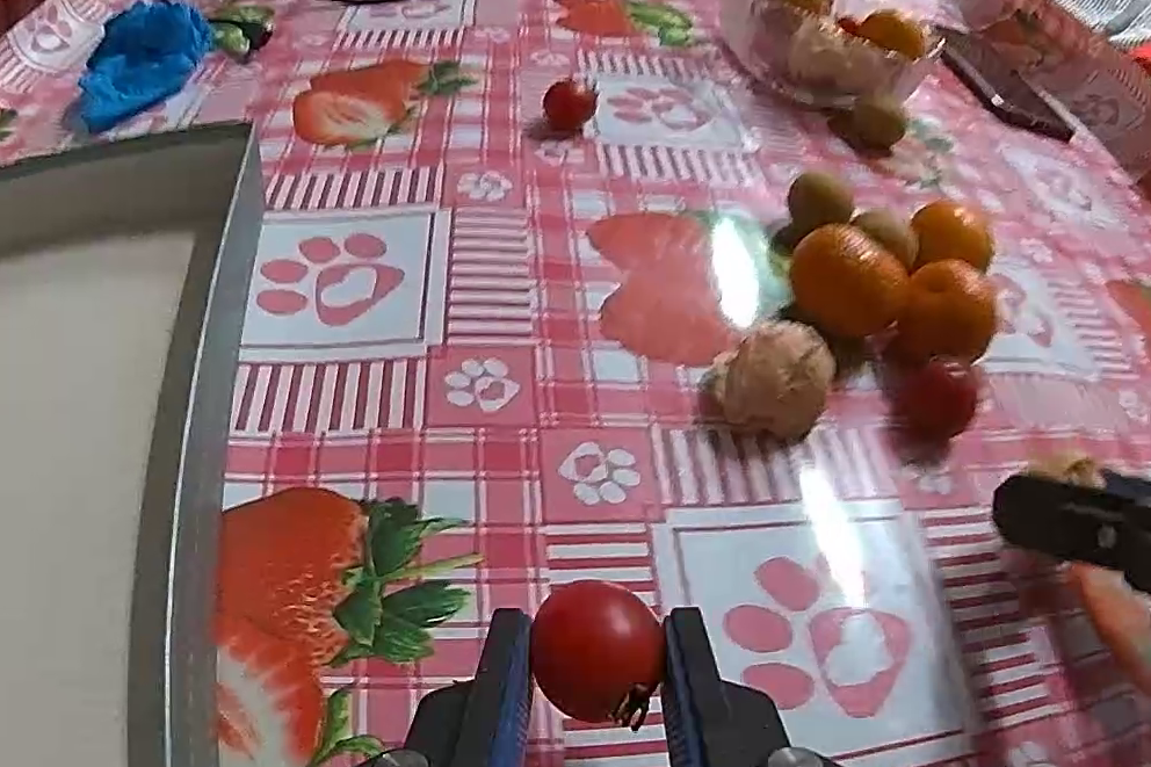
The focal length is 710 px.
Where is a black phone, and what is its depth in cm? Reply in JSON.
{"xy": [974, 62], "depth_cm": 41.4}
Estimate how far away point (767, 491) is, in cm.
18.0
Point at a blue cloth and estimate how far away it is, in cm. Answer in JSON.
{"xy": [149, 51], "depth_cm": 27.5}
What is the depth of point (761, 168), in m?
0.274
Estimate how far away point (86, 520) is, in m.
0.145
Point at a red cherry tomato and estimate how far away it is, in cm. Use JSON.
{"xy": [594, 648], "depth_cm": 10.9}
